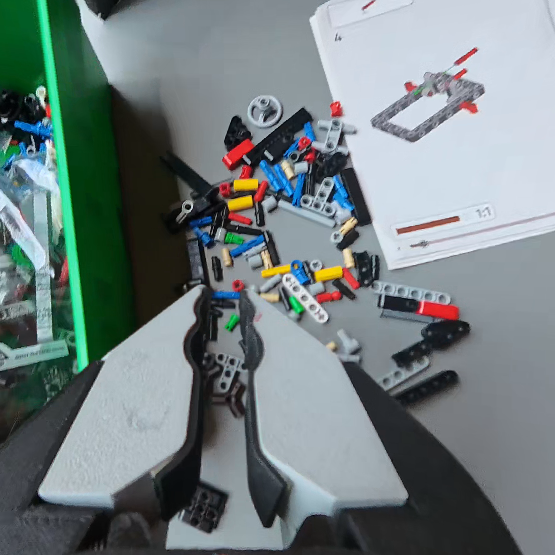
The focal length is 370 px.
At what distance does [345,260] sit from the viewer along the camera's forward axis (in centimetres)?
24.4

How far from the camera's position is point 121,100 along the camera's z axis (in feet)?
0.91

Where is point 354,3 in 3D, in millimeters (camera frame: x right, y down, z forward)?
(49, -186, 293)

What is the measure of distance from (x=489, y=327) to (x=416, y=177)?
10.4 cm

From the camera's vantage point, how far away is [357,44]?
0.28m

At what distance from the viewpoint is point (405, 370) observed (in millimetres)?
229

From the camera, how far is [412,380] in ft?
0.76

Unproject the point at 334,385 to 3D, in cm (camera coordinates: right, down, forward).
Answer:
(1.3, 2.6, 8.8)

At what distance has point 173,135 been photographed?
0.892 ft

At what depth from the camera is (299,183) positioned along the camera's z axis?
0.26 m

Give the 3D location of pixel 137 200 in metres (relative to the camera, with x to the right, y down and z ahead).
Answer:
(-0.102, -0.053, 0.259)

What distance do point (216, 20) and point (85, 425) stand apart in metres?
0.31

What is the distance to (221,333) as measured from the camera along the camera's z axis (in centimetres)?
23.7

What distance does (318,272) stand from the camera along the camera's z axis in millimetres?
241
